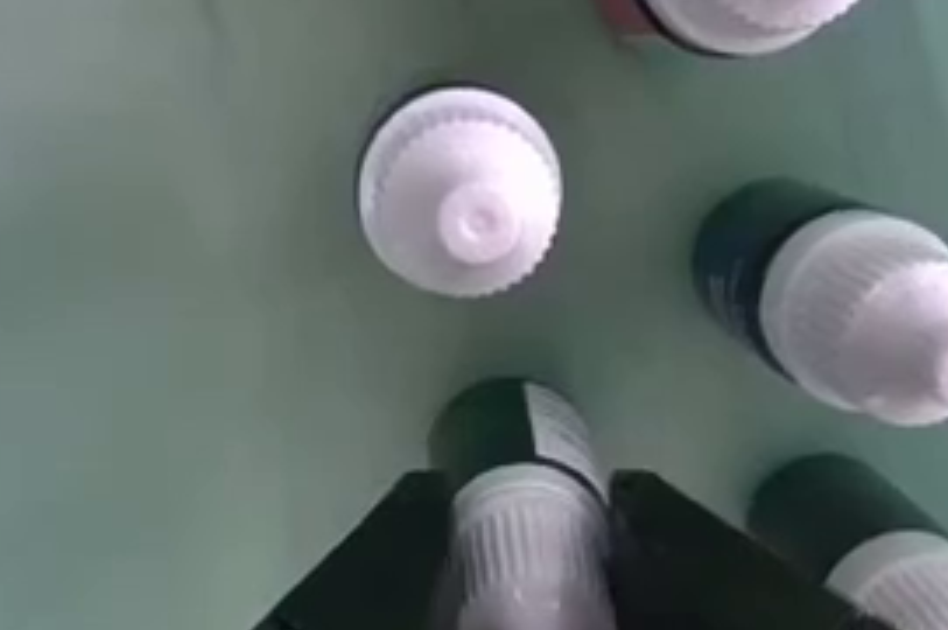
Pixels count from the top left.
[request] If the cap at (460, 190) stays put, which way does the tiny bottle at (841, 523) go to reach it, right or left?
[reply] left
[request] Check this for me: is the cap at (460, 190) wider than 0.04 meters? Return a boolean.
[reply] false
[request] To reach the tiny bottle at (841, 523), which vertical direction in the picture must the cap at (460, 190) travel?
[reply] down
